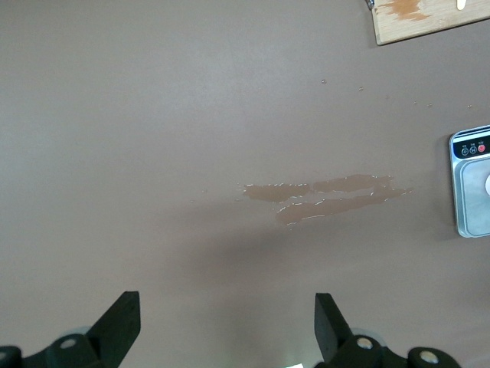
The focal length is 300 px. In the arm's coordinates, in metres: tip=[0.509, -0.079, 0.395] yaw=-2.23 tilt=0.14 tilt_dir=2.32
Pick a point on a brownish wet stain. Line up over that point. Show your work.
Brownish wet stain: at (278, 193)
Going straight down, the gripper lands at: (246, 172)
Offset right in the picture ≈ 0.060 m
Offset up in the picture ≈ -0.041 m
Picture right, in the arm's axes = (cos(yaw), sin(yaw)) = (cos(-2.23), sin(-2.23)) = (-0.612, -0.790)
Picture up, in the arm's axes = (-sin(yaw), cos(yaw)) = (0.790, -0.612)
Move = offset right × picture right + offset up × picture up = 0.060 × (-0.612, -0.790) + (-0.041) × (0.790, -0.612) = (-0.069, -0.022) m
Target = tip + move = (0.509, -0.079) + (-0.069, -0.022) = (0.440, -0.101) m
Distance to move = √((-0.069)² + (-0.022)²) = 0.072 m
Already lined up (within 0.02 m)? 0.072 ≥ 0.02, so no
